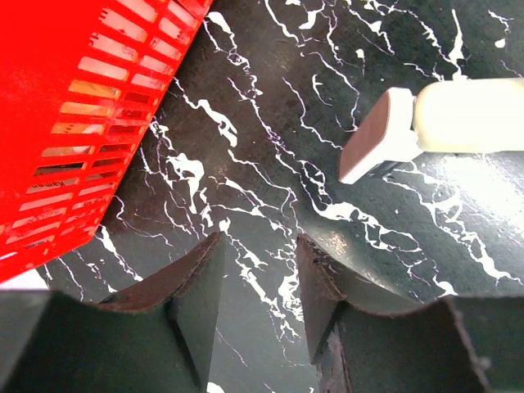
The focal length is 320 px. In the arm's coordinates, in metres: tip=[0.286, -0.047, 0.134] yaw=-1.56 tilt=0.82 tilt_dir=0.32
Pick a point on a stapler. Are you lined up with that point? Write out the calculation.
Stapler: at (458, 123)
Going straight down, the gripper lands at: (306, 209)
Offset right in the picture ~ 0.085 m
Offset up in the picture ~ 0.055 m
Picture right, in the arm's axes = (cos(yaw), sin(yaw)) = (cos(-1.56), sin(-1.56)) = (0.011, -1.000)
Picture up, in the arm's axes = (-sin(yaw), cos(yaw)) = (1.000, 0.011)
Move = offset right * picture right + offset up * picture up = 0.085 * (0.011, -1.000) + 0.055 * (1.000, 0.011) = (0.056, -0.084) m
New position = tip + move = (0.286, -0.047) + (0.056, -0.084) = (0.342, -0.131) m
Distance to move = sqrt(0.056**2 + (-0.084)**2) = 0.101 m
Lined up (within 0.02 m)? 0.101 >= 0.02, so no
